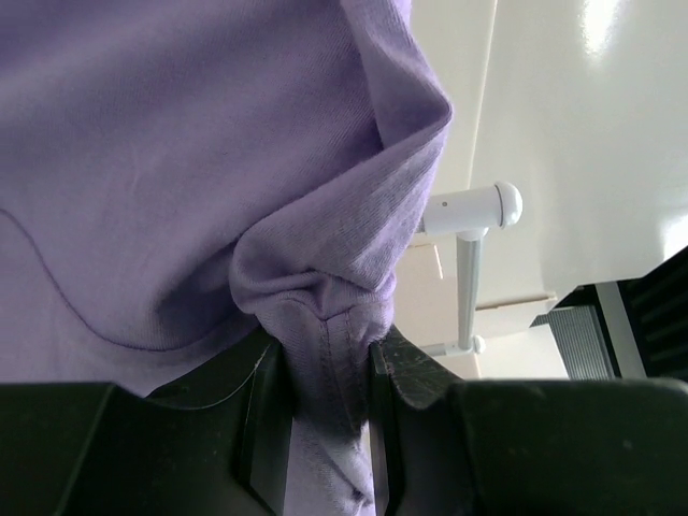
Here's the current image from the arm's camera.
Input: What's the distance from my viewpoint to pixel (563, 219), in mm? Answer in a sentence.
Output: Pixel (563, 219) appears at a camera distance of 978 mm.
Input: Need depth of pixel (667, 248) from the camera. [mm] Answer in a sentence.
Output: The distance from the camera to pixel (667, 248) is 1209 mm.
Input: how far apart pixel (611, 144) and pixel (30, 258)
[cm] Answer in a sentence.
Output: The straight-line distance between pixel (611, 144) and pixel (30, 258) is 83.0 cm.
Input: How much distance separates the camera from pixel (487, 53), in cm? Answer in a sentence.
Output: Pixel (487, 53) appears at a camera distance of 51.1 cm.
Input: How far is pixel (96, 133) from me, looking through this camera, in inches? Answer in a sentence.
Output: Along the camera's viewing axis, pixel (96, 133) is 5.6 in out.
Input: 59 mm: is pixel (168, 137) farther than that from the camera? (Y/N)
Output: Y
